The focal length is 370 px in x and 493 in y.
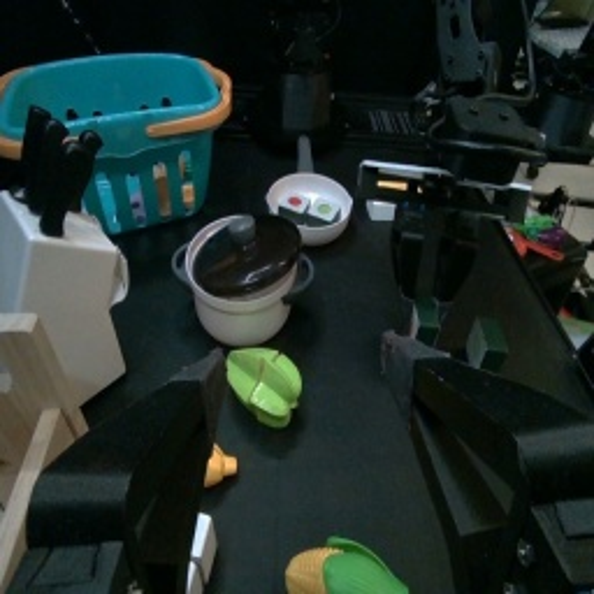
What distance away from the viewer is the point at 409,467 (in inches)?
13.15

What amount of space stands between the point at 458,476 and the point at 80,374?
34.6 cm

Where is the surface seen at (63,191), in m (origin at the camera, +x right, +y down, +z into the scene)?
(-0.178, -0.062, 0.274)

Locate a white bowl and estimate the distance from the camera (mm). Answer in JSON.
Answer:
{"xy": [309, 207], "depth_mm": 555}

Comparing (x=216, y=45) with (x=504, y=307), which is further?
(x=216, y=45)

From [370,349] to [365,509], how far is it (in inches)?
5.60

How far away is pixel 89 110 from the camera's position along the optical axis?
0.57 meters

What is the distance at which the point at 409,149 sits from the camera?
70.6 cm

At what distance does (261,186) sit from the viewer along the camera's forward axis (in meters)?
0.61

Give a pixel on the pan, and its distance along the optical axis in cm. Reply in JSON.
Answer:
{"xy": [244, 263], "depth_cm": 37.4}

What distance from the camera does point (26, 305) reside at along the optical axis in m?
0.28

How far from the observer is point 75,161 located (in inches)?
10.61

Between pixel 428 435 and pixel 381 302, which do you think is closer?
pixel 428 435

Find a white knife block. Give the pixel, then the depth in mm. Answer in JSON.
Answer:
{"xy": [61, 281], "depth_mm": 291}

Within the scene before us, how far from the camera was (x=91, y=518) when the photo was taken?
5.6 centimetres

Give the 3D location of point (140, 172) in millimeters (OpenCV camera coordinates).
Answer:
(-206, -124, 472)

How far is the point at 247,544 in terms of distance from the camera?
0.953 feet

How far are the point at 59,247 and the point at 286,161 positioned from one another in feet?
1.45

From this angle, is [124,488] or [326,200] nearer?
[124,488]

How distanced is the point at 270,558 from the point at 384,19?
0.80 metres
